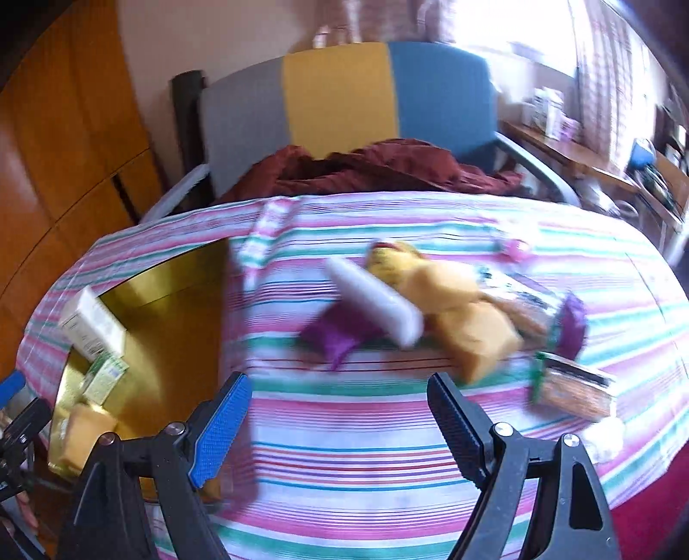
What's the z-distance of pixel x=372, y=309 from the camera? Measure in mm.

208 millimetres

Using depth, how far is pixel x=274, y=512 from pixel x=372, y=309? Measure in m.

0.176 metres

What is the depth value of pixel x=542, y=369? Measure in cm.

17.6 centimetres

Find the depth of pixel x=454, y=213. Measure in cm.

36.5 centimetres

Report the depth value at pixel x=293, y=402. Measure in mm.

205 millimetres

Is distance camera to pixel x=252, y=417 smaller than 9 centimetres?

No

